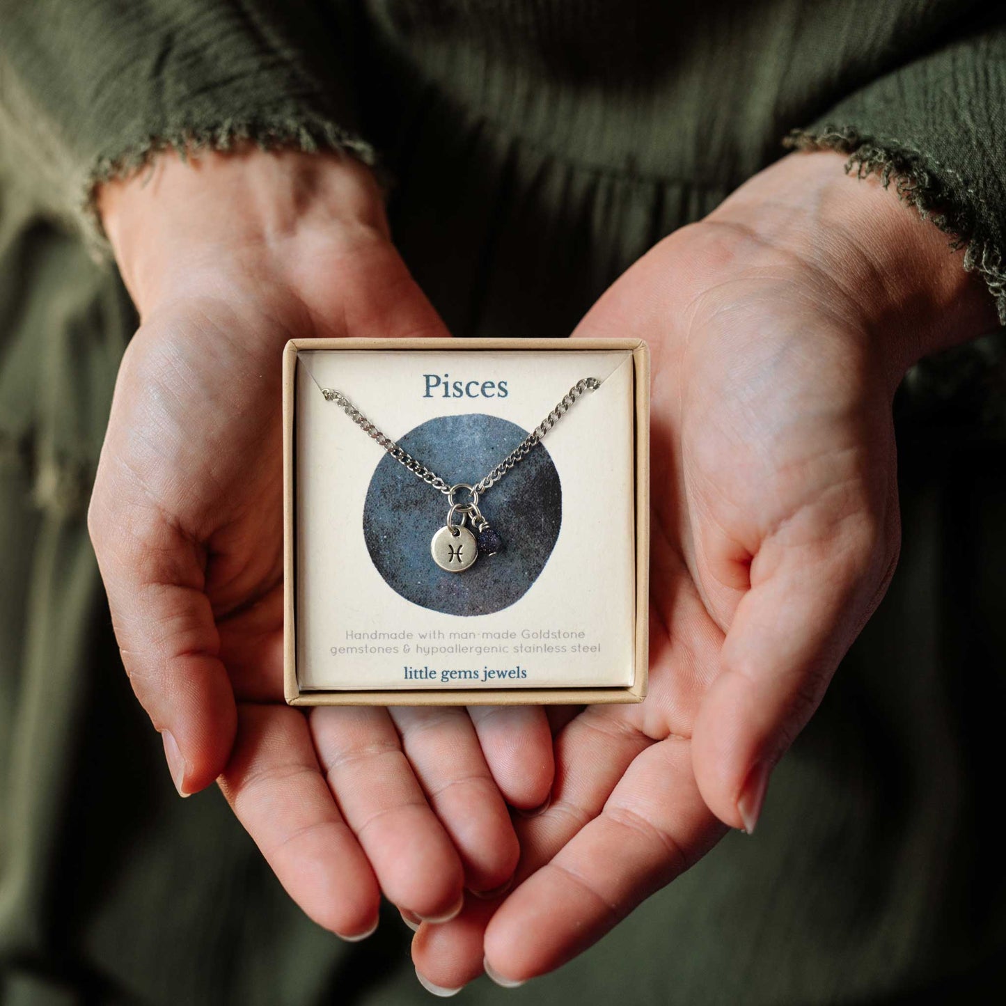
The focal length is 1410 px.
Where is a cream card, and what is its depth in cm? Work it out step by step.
Position in the image: (400, 517)
Edges: (295, 514), (633, 529)
Apparent size = √((633 - 295)² + (529 - 514)²) = 338 px
True size ≈ 6.6 cm
Distance from the camera = focal length · true size / apparent size = 1410 · 6.6 / 338 = 27.5 cm
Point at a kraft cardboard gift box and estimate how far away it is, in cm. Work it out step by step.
Position in the image: (355, 535)
Edges: (425, 341), (461, 703)
Apparent size = √((461 - 425)² + (703 - 341)²) = 364 px
True size ≈ 7.1 cm
Distance from the camera = focal length · true size / apparent size = 1410 · 7.1 / 364 = 27.5 cm
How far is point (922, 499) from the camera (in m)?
0.34
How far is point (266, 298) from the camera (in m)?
0.29
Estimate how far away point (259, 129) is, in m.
0.30
